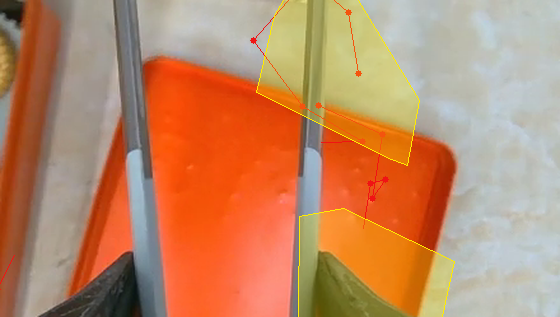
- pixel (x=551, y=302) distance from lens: 14.7 inches
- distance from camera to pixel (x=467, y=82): 14.2 inches
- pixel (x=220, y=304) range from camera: 13.0 inches
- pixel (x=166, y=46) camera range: 12.7 inches
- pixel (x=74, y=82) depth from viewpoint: 12.3 inches
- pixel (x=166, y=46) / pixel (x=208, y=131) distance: 2.2 inches
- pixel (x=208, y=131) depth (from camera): 12.9 inches
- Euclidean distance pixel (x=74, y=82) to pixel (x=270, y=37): 4.6 inches
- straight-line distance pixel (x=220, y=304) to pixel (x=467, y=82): 8.2 inches
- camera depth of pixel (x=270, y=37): 13.2 inches
